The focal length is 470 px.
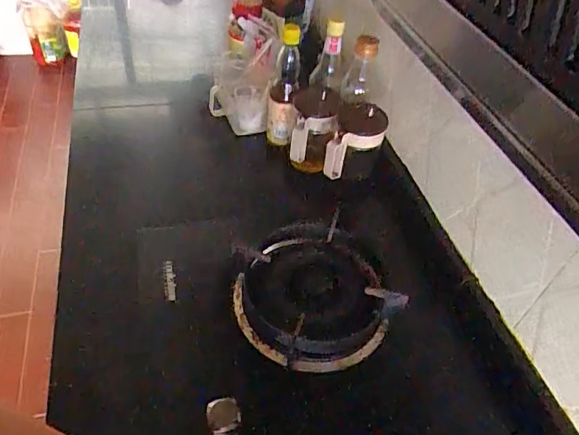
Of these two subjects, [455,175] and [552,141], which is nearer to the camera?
[455,175]

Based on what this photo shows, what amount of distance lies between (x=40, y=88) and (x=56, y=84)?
0.271 feet

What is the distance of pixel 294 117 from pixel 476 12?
1.122ft

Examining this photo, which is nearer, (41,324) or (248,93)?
(248,93)

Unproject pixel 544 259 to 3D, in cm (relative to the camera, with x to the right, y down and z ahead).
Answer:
(30.1, 5.0, 55.4)

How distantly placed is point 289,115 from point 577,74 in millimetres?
497

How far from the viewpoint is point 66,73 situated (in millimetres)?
2581

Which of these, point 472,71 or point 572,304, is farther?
point 472,71

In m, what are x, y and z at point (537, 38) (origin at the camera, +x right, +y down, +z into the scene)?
(0.399, -0.287, 0.754)

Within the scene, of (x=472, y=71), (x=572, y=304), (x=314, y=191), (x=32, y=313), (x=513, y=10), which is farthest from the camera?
(x=32, y=313)

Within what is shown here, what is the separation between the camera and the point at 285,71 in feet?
2.933

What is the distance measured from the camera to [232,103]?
0.991 meters

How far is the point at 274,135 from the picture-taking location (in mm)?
939

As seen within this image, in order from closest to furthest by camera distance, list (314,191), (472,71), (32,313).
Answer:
(472,71) → (314,191) → (32,313)

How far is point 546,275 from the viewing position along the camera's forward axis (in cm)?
55.2

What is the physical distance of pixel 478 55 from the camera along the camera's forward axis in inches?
30.78

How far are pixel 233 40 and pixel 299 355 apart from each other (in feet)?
2.690

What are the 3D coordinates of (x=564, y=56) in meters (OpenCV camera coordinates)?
(0.451, -0.264, 0.769)

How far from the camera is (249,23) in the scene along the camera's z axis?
109.0 cm

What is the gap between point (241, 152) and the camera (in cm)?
101.1

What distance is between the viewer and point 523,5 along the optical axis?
27.51 inches

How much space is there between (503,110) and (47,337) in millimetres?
1681

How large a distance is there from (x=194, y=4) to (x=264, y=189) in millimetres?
1550
